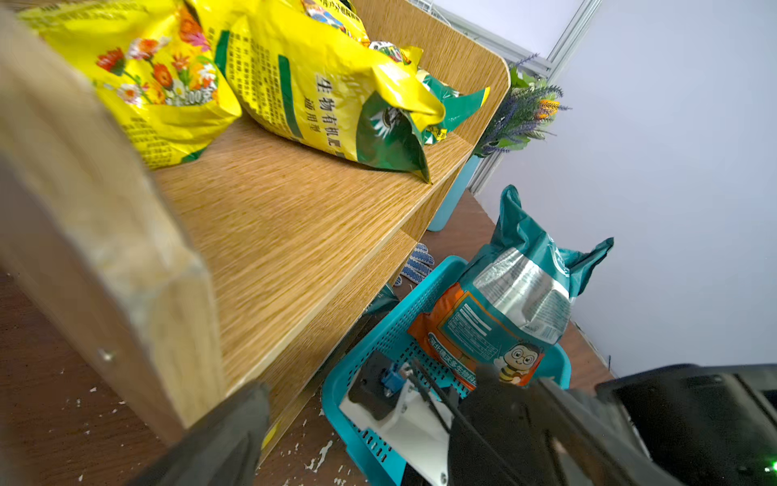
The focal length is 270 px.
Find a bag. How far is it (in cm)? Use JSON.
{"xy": [495, 321], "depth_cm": 38.9}
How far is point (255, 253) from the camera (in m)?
0.108
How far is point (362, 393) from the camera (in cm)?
20.0
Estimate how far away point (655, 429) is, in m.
0.143
